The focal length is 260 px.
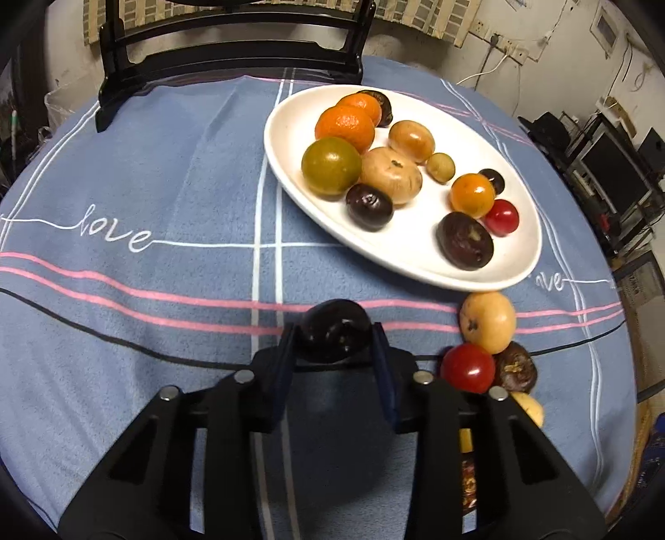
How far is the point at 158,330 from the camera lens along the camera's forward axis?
11.1cm

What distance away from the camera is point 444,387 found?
70 mm

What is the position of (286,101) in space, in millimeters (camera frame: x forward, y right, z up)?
(186, -39, 139)

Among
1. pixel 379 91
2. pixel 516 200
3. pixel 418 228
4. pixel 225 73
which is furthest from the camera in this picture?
pixel 225 73

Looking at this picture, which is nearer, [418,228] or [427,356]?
[427,356]

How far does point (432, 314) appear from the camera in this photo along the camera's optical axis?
149 millimetres

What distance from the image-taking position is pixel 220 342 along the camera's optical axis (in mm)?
117

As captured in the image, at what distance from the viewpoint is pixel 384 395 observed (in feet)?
0.271

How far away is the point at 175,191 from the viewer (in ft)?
0.507

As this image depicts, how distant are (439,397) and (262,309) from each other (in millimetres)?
98

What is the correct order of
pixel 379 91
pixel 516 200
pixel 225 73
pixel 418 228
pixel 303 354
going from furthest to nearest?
pixel 225 73 → pixel 379 91 → pixel 516 200 → pixel 418 228 → pixel 303 354

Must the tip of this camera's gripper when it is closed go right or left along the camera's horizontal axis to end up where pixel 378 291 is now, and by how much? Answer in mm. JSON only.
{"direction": "right", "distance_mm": 28}

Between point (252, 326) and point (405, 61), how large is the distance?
1.084 meters

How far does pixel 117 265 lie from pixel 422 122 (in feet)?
1.052

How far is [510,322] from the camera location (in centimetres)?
12.1

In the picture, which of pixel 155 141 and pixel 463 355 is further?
pixel 155 141

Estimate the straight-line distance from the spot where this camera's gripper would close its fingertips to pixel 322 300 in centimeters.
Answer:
1.8

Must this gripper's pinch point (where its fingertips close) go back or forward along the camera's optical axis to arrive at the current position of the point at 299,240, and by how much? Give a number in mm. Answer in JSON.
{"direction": "forward", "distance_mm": 26}

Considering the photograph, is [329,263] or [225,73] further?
[225,73]

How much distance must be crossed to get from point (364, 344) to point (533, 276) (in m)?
0.193

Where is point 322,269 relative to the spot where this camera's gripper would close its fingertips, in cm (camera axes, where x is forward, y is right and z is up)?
(2.0, -0.5, 3.1)

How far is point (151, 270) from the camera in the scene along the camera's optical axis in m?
0.125

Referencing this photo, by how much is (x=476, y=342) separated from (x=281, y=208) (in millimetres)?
150

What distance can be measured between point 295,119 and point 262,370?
0.637 ft

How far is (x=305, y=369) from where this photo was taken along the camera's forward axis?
0.120 metres

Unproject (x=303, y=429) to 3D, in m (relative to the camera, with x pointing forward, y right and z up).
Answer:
(0.105, -0.014, -0.081)

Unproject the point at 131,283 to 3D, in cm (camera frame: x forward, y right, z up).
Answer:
(11.7, -11.9, -1.2)
